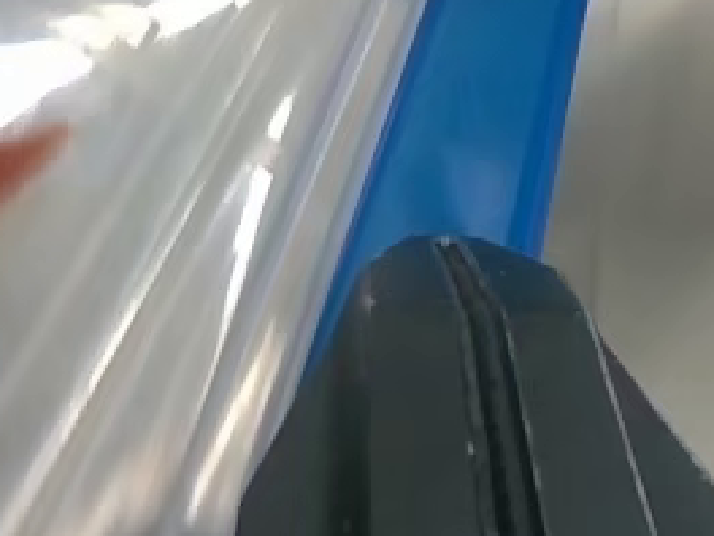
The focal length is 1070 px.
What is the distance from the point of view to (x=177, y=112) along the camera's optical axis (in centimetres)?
19.0

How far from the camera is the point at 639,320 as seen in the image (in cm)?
21.9

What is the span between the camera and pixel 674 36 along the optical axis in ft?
0.93

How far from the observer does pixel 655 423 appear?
0.07 metres

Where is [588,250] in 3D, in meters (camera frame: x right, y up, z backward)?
(0.049, 0.004, -0.226)

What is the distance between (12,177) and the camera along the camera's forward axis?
0.565ft

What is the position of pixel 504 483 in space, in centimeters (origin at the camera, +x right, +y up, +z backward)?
(0.9, -1.3, -6.4)

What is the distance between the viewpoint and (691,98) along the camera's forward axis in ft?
0.88

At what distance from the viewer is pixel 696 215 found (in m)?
0.24

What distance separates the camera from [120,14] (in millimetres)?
203

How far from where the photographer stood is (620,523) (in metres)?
0.06

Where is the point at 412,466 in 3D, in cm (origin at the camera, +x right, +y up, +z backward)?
(0.3, -1.2, -6.4)
